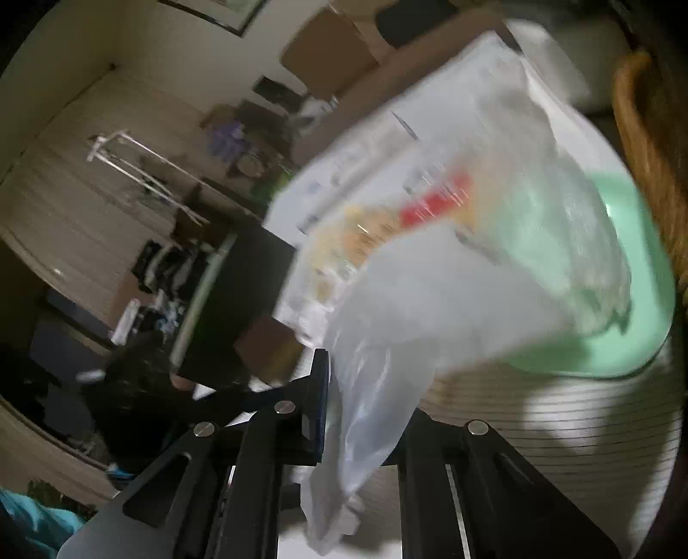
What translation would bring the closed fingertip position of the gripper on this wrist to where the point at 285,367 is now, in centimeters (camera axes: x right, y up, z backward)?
(-6.3, -6.1, -17.3)

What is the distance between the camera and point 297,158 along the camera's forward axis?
126.2 centimetres

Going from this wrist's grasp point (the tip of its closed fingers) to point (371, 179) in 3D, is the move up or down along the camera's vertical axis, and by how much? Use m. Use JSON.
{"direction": "up", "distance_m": 0.203}

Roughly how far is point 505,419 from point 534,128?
0.252 m

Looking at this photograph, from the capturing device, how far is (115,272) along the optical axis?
1.323m

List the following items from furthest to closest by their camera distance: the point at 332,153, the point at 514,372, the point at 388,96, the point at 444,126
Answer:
the point at 388,96
the point at 332,153
the point at 444,126
the point at 514,372

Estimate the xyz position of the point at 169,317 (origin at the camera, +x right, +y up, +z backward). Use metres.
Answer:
(-0.876, -0.165, -1.177)

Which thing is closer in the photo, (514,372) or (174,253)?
(514,372)

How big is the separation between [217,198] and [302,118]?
2.675 feet

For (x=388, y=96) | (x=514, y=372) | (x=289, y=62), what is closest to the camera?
(x=514, y=372)

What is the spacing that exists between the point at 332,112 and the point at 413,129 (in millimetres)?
892

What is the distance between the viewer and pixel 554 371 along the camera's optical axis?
4.04 inches

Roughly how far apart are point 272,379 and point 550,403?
0.916ft

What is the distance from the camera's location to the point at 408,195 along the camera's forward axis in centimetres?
29.7

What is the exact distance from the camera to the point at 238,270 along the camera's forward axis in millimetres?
410

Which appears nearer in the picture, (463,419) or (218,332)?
(463,419)

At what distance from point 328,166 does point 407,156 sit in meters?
0.245

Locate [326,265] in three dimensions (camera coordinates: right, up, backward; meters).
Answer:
(-0.012, 0.022, -0.283)

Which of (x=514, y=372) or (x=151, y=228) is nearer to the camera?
(x=514, y=372)

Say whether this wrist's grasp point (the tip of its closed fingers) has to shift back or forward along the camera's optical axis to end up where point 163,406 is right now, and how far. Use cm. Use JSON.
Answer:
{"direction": "forward", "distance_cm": 4.0}

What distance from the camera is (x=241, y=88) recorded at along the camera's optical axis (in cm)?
157.8

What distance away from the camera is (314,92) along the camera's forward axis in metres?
1.401

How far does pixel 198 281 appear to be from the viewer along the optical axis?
1.226m

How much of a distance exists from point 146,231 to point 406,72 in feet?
5.999

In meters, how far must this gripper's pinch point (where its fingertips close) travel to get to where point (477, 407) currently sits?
0.091

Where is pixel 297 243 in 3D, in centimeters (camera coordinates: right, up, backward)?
(-7.8, 8.2, -50.6)

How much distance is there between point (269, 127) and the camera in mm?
1809
